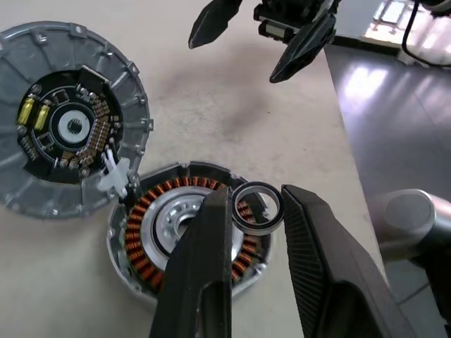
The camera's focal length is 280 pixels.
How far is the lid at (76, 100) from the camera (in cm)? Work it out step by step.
Real size ~ 8.9 cm
Opposite edges: (76, 24), (76, 216)
Apparent size = 216 - 24 = 192 px
Depth = focal length * real size / apparent size = 280 * 8.9 / 192 = 13.0 cm
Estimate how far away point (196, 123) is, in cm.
25.3
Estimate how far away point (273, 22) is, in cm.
23.6
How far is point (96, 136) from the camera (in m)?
0.144
